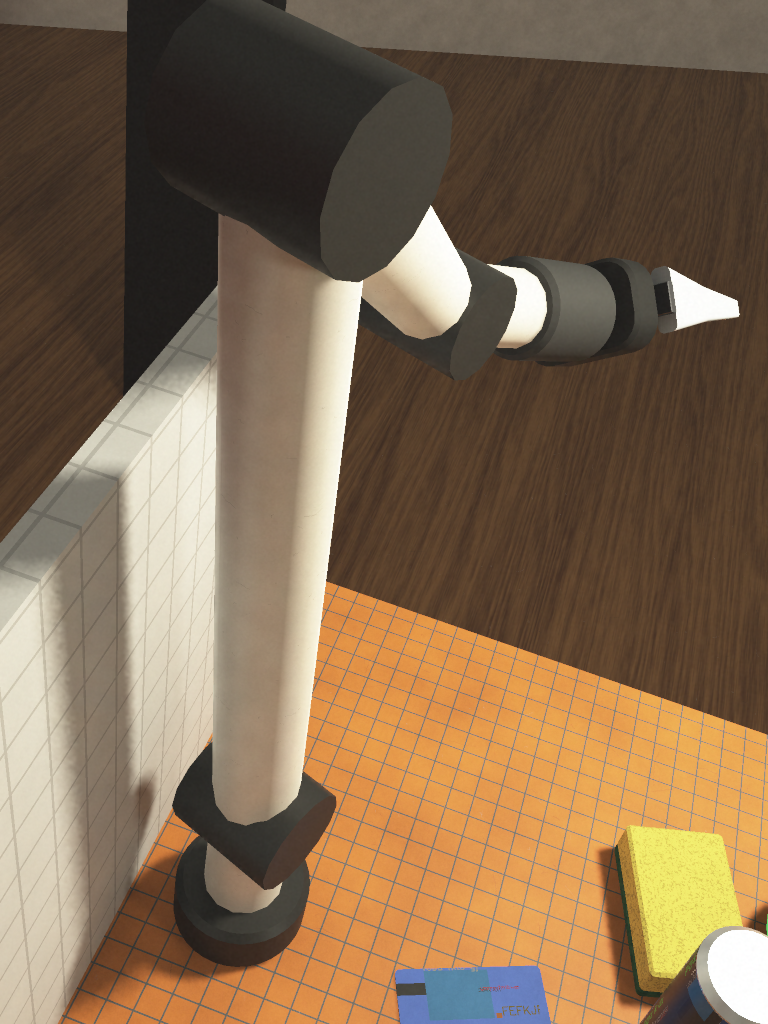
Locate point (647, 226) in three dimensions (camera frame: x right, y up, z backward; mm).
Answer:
(673, 729, -2911)

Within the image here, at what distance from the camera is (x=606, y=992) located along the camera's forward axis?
2.160ft

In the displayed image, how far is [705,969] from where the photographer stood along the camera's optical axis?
21.03 inches

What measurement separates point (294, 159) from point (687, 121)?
11.412 ft

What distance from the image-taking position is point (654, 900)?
0.675 m

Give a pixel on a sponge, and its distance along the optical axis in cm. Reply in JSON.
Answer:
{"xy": [671, 899], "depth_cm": 67.7}

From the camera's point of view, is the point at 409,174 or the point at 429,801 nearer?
the point at 409,174

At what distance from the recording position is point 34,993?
0.534 meters

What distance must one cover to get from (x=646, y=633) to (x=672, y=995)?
1342 millimetres

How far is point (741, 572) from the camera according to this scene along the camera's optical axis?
2.017 meters

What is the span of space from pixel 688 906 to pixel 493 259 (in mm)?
2153

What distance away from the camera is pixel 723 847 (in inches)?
27.94

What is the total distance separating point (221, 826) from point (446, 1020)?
184 millimetres

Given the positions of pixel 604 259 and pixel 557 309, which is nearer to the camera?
pixel 557 309

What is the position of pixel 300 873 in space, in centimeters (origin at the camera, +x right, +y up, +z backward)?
(-4.7, -20.4, -64.3)

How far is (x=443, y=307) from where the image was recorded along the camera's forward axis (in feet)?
1.627

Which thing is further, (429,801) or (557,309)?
(429,801)

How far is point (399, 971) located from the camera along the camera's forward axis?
64.6 centimetres
